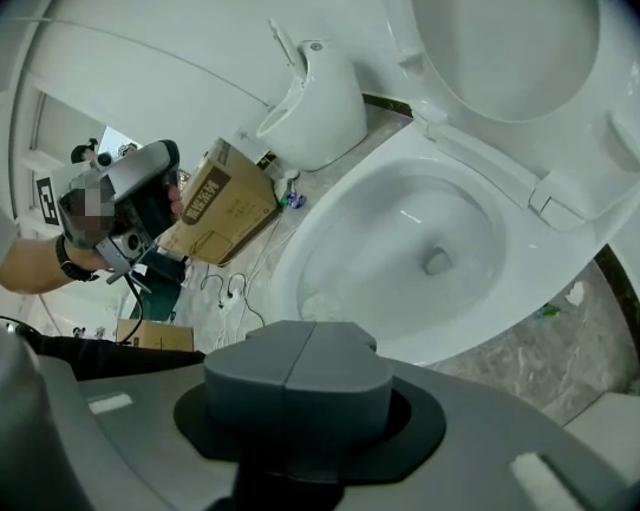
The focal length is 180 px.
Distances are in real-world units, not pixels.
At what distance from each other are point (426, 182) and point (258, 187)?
100.5 cm

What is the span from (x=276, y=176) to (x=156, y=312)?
6.293 feet

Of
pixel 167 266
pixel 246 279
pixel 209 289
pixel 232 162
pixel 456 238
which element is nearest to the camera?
pixel 456 238

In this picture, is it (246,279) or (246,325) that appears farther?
(246,279)

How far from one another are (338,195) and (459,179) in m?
0.219

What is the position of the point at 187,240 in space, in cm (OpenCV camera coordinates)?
(-90.1, -11.5, 103.8)

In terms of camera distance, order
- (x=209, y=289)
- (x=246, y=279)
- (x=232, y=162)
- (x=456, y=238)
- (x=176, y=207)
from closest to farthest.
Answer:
1. (x=176, y=207)
2. (x=456, y=238)
3. (x=232, y=162)
4. (x=246, y=279)
5. (x=209, y=289)

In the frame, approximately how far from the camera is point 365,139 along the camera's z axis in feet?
3.184

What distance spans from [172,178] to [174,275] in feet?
6.864

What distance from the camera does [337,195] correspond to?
13.68 inches

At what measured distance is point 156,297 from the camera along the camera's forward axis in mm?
1471

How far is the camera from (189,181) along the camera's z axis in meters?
0.856

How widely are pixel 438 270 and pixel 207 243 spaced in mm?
1327

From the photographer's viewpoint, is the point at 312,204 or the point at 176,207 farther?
the point at 312,204

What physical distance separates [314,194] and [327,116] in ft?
1.425

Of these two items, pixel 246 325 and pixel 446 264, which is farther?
pixel 246 325

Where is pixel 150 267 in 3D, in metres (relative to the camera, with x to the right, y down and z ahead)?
(-1.766, 0.100, 1.420)

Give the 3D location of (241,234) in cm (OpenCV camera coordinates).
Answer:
(-55.0, -15.4, 118.5)

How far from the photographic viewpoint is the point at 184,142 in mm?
1209

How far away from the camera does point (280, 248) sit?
1.039 meters

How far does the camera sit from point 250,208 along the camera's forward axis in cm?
105.8

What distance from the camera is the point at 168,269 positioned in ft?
5.200

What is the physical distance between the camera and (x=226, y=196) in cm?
93.0
